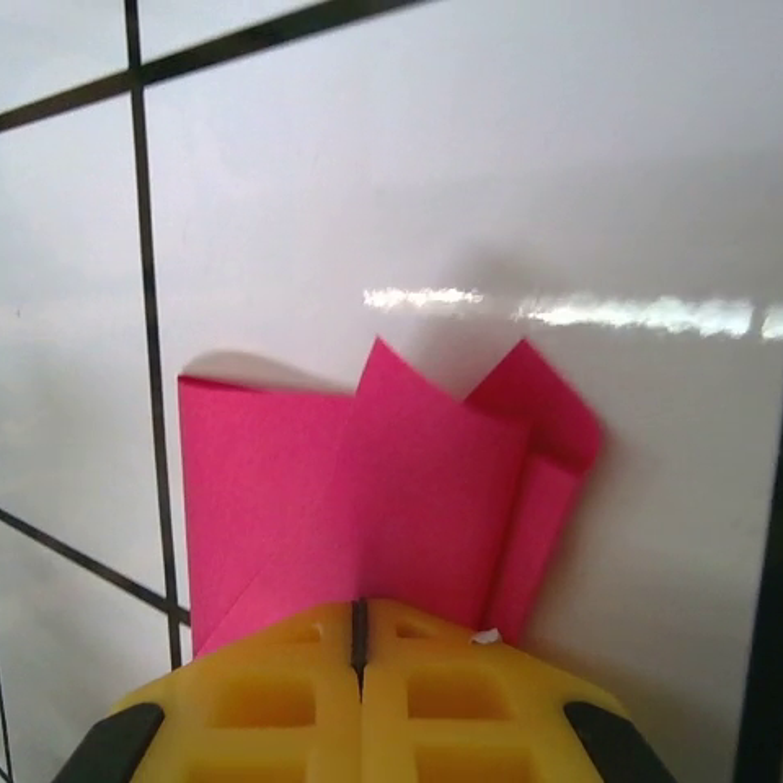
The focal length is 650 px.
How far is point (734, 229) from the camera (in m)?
0.06
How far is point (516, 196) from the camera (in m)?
0.07
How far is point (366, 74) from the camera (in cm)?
8.0
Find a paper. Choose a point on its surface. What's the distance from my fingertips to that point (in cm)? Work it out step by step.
Where the fingertips would meet: at (361, 636), depth ≈ 9.3 cm
Paper: at (400, 490), depth ≈ 8.5 cm
Forward = object depth - fingertip depth = 8.5 - 9.3 = -0.8 cm
Right of the fingertips ≈ 0.5 cm
Down from the fingertips ≈ -2.2 cm
Distance = √(forward² + right² + down²) = √((-0.8)² + 0.5² + (-2.2)²) = 2.4 cm
